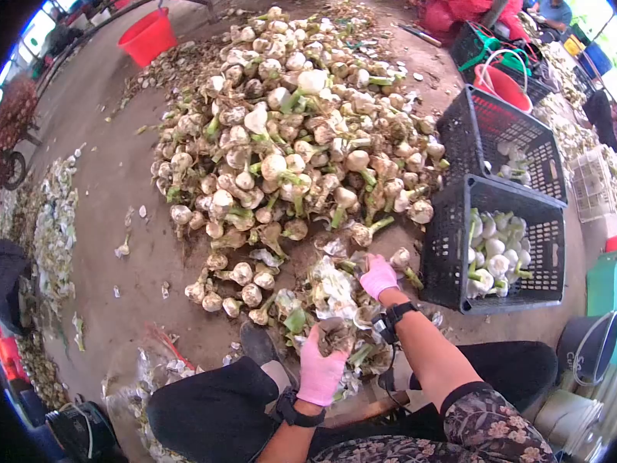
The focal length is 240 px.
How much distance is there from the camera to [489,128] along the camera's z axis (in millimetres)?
580

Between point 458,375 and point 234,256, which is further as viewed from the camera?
point 234,256

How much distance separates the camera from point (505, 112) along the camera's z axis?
48.6 cm

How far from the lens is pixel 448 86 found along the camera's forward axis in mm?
706

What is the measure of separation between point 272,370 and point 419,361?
0.358 meters

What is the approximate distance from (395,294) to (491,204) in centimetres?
42.6

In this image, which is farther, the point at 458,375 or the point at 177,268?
the point at 177,268

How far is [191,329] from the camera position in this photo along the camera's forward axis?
1.970 ft

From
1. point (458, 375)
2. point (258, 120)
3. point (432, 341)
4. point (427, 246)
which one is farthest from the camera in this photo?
point (427, 246)

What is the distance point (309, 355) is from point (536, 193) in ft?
2.238

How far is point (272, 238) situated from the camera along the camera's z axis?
59.3 cm

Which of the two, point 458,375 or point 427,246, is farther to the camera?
point 427,246

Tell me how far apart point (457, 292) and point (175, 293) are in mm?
755

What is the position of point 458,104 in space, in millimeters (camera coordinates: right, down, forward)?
(433, -375, 515)

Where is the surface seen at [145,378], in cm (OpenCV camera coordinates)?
(-58.5, 50.9, 55.8)

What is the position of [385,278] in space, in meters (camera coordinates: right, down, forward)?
(0.156, 0.096, 0.458)

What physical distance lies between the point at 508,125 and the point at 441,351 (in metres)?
0.769

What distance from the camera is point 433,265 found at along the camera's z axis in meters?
0.551

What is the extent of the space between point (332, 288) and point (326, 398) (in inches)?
11.89

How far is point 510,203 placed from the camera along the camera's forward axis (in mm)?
477

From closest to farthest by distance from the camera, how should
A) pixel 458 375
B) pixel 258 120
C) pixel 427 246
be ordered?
1. pixel 458 375
2. pixel 258 120
3. pixel 427 246

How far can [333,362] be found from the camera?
0.293 metres

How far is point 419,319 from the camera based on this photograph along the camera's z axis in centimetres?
35.5
